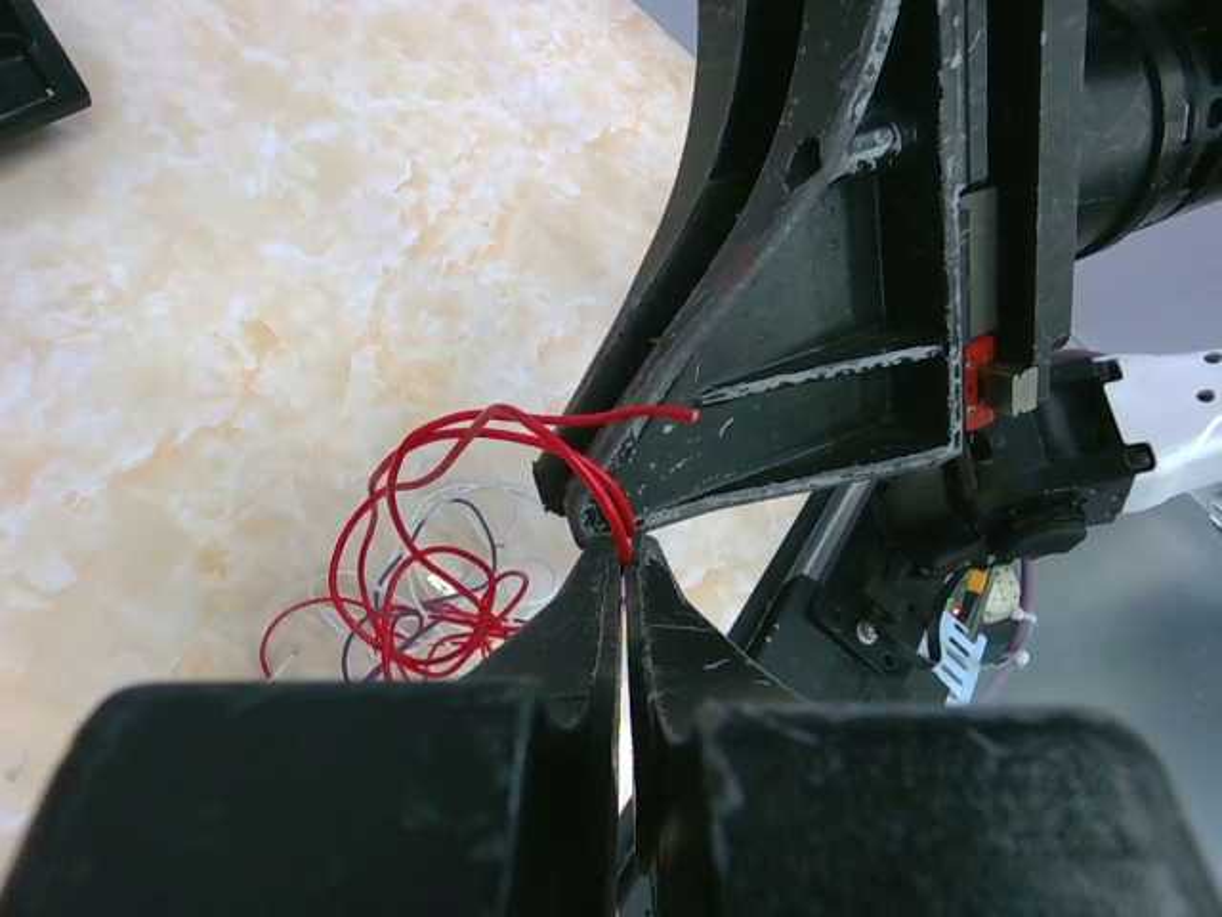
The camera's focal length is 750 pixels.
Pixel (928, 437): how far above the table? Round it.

0.24 m

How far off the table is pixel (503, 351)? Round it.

0.00 m

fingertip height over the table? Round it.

0.21 m

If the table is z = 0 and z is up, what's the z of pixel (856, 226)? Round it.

0.26 m

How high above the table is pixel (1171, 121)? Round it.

0.29 m

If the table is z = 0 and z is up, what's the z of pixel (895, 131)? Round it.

0.28 m

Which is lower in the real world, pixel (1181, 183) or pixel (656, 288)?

Pixel (656, 288)

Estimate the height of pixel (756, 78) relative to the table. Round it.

0.26 m

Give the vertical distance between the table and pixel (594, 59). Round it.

0.00 m

